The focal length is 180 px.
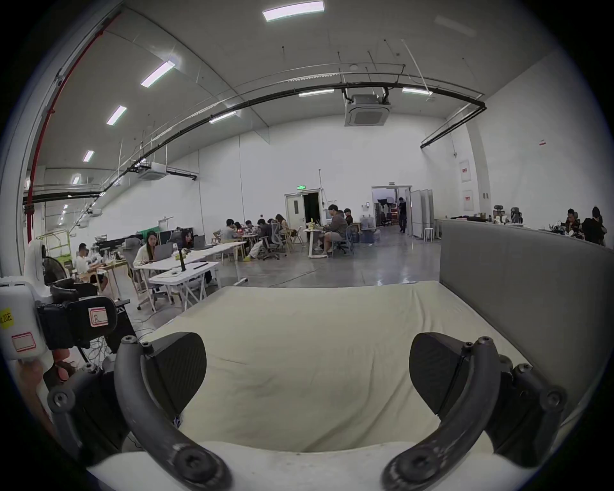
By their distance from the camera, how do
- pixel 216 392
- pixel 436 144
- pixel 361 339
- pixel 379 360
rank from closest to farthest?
pixel 216 392, pixel 379 360, pixel 361 339, pixel 436 144

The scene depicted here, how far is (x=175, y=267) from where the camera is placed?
62.22 inches

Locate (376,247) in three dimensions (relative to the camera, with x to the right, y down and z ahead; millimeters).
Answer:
(2132, 53, 5313)

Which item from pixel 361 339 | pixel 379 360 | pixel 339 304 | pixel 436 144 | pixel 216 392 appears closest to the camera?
pixel 216 392

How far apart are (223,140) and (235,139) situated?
2.409 ft

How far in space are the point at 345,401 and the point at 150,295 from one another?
2.986 m

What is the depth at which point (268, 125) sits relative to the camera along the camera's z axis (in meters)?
6.721

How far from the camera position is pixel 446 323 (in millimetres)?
717

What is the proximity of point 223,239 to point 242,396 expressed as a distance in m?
4.835

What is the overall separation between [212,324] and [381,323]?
1006mm

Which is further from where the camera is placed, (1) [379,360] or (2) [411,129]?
(2) [411,129]

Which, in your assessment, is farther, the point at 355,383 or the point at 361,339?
the point at 361,339

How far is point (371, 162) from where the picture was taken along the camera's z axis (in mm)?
6390

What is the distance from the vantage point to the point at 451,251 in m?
1.035

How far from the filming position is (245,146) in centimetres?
717.4

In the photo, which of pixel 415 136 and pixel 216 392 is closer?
pixel 216 392

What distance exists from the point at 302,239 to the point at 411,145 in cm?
607.2

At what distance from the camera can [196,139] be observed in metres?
6.393

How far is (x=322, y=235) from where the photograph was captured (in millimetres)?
4674

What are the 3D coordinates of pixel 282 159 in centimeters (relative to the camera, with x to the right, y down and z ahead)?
(-103.8, -362.2, 701.6)

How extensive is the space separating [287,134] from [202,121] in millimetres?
4340

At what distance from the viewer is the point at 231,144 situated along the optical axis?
726.1 cm

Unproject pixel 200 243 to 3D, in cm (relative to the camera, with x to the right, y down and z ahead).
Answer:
(-186.7, -4.8, 283.3)
